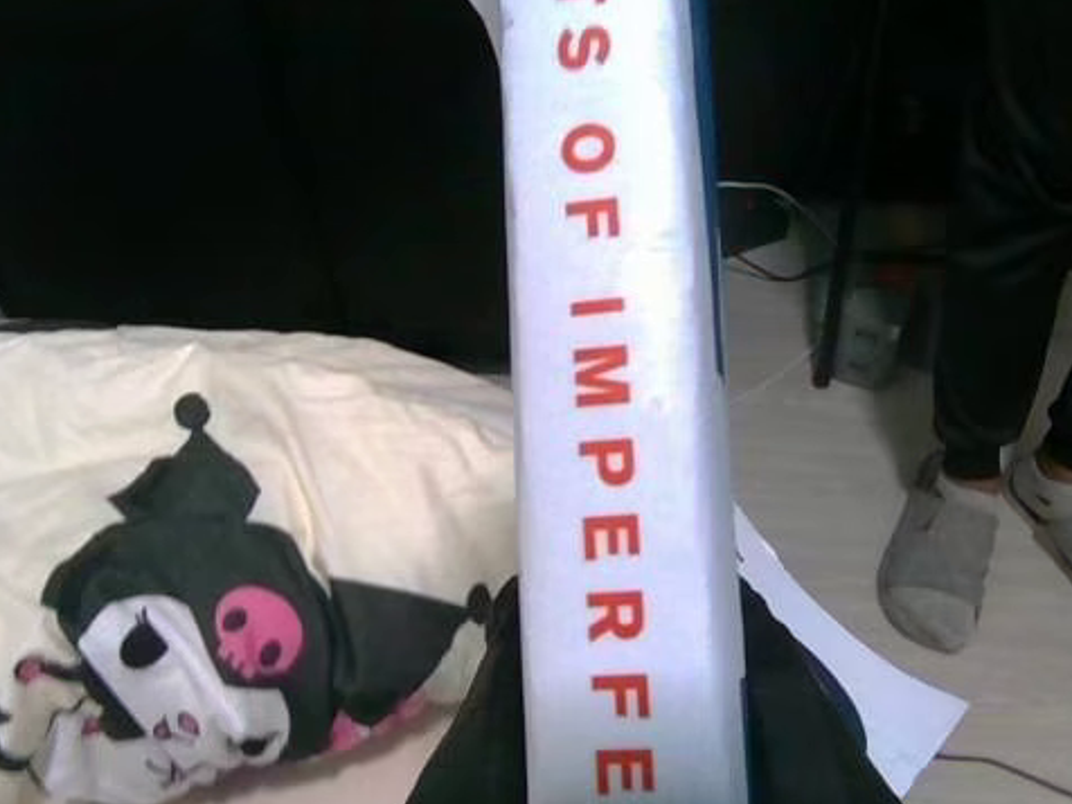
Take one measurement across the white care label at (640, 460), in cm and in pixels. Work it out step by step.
Real size ≈ 1.5 cm
Opposite edges: (518, 465), (725, 458)
Size in the image = √((725 - 518)² + (465 - 458)²) = 207 px
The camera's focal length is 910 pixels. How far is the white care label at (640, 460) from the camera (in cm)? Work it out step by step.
Distance from the camera = focal length × real size / size in the image = 910 × 1.5 / 207 = 6.6 cm
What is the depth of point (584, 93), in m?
0.069
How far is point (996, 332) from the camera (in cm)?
93.2
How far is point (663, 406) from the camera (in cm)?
6.5
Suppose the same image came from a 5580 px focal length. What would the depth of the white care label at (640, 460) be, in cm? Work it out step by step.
Distance from the camera = focal length × real size / size in the image = 5580 × 1.5 / 207 = 40.4 cm
